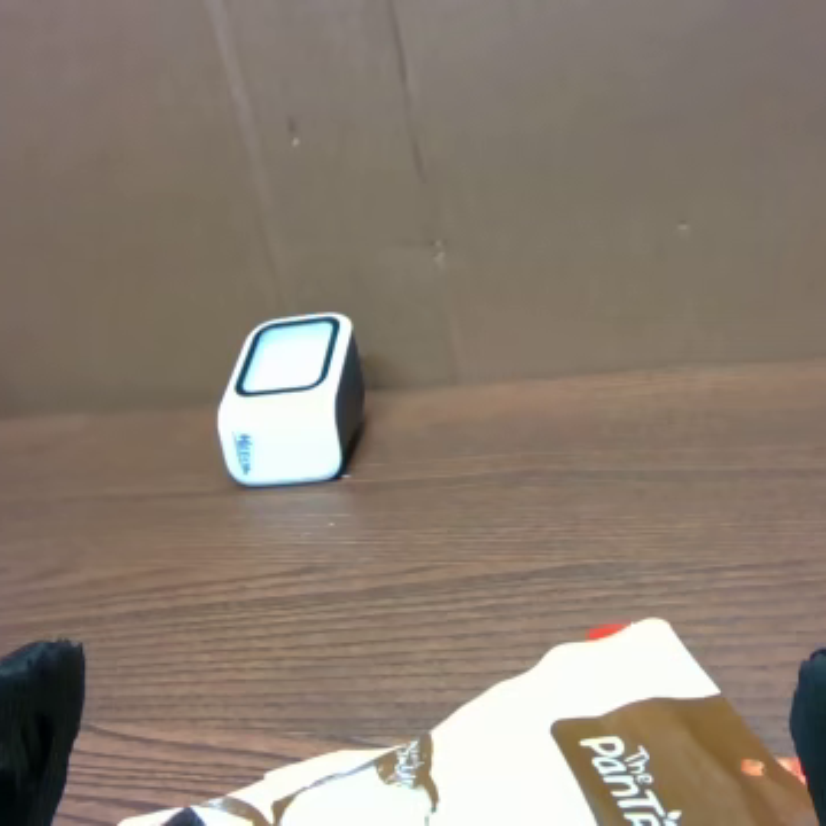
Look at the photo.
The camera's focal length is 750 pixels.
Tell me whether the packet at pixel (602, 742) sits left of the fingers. No.
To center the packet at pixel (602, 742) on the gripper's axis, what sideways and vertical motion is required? 5.1 centimeters right, 12.5 centimeters down.
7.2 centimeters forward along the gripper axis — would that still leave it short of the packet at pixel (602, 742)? Yes.
